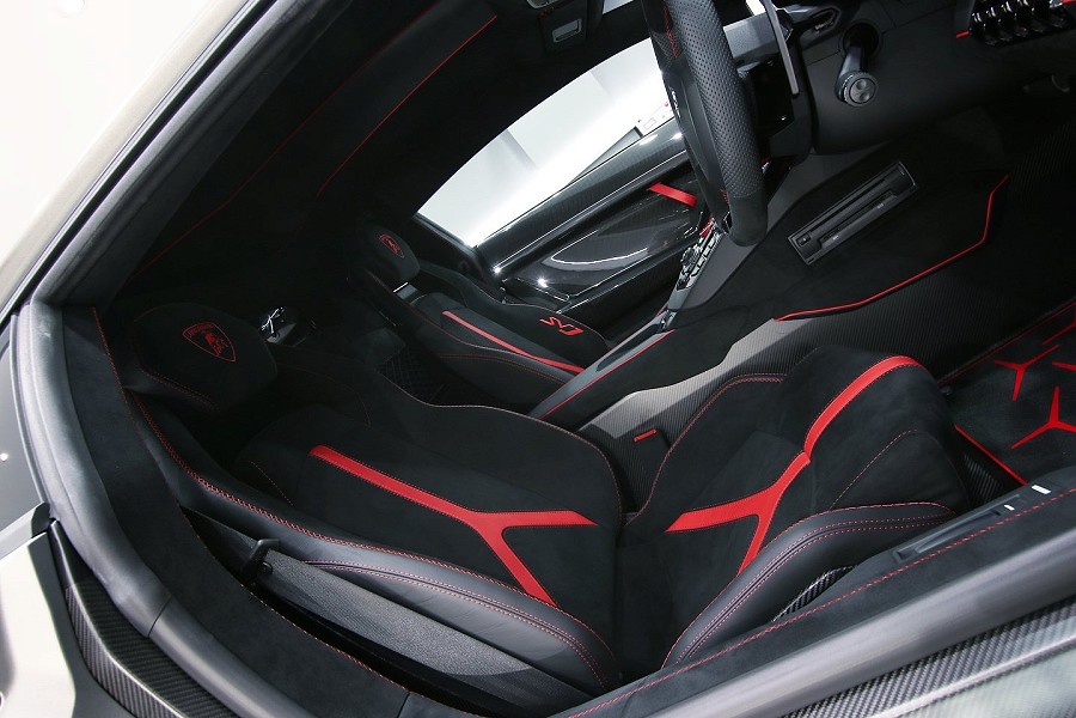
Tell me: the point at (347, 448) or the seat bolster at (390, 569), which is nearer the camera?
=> The seat bolster at (390, 569)
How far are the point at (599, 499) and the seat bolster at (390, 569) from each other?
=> ~45.4 centimeters
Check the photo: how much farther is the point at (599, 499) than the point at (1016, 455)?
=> ~30.0 centimeters
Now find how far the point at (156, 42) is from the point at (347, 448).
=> ~59.0 centimeters
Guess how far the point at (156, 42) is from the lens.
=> ~88.8 centimeters
